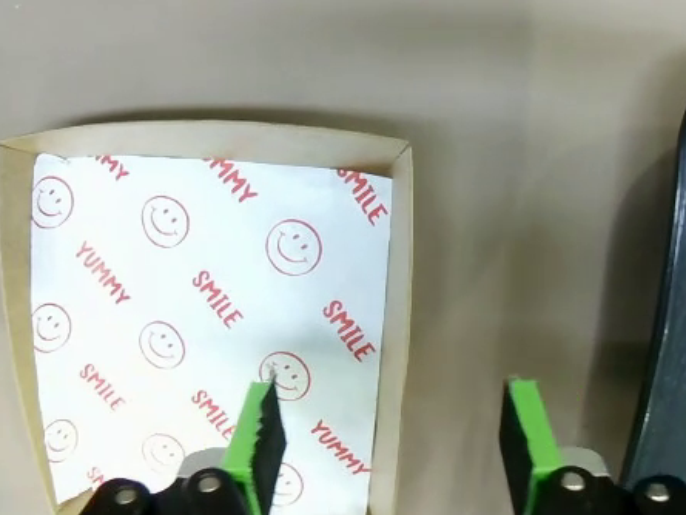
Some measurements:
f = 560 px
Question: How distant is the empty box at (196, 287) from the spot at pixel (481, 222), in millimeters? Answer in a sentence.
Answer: The vector from the spot at pixel (481, 222) to the empty box at (196, 287) has a length of 91 mm.

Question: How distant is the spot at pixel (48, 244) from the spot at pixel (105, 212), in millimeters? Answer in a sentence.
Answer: The vector from the spot at pixel (105, 212) to the spot at pixel (48, 244) has a length of 25 mm.

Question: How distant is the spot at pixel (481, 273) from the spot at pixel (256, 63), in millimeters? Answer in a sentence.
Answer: The vector from the spot at pixel (256, 63) to the spot at pixel (481, 273) has a length of 92 mm.

